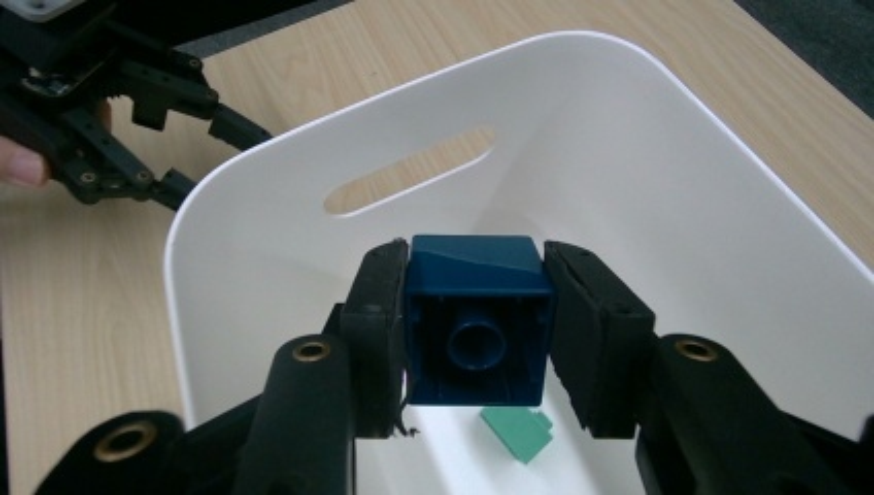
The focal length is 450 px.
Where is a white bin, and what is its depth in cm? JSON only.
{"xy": [615, 172], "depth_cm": 20.0}
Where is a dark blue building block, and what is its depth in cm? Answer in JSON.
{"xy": [477, 289], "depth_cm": 9.3}
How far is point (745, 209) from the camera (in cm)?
14.9
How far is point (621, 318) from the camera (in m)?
0.072
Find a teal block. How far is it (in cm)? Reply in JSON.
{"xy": [520, 425], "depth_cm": 21.1}
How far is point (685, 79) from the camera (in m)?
0.338
